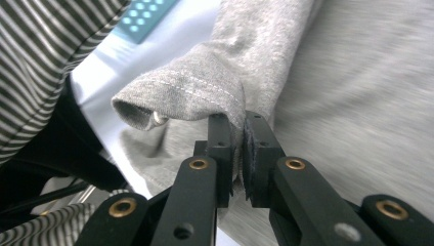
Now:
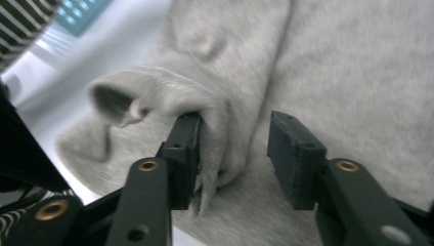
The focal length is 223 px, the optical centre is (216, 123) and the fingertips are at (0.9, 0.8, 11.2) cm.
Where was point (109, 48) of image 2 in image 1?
[164, 51]
